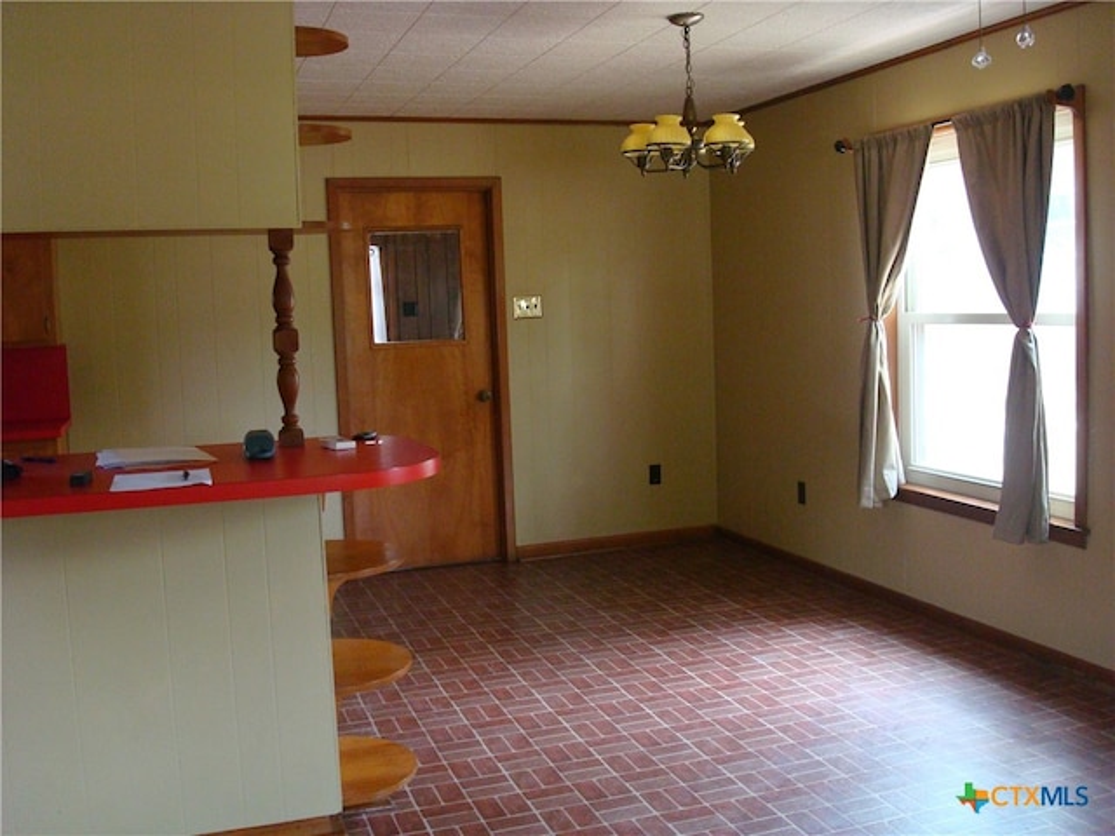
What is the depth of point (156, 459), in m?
3.088
